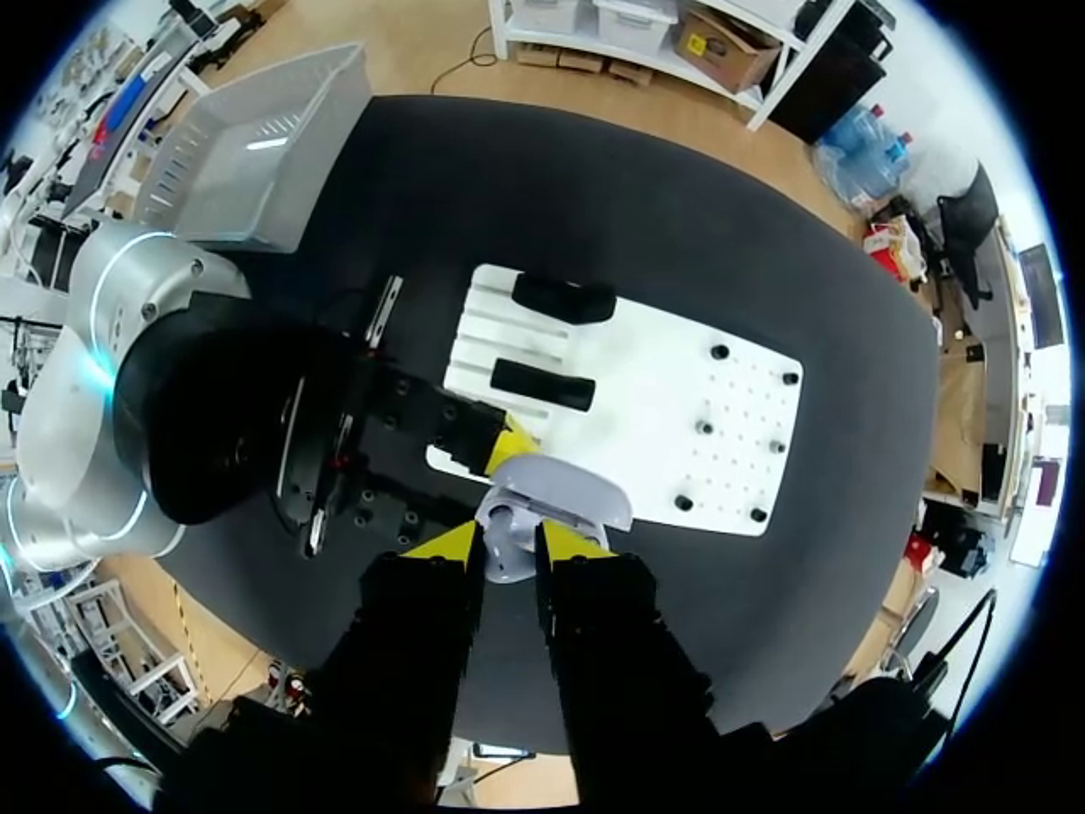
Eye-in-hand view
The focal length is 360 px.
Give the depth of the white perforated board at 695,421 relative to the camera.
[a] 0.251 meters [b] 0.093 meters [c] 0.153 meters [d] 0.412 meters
[a]
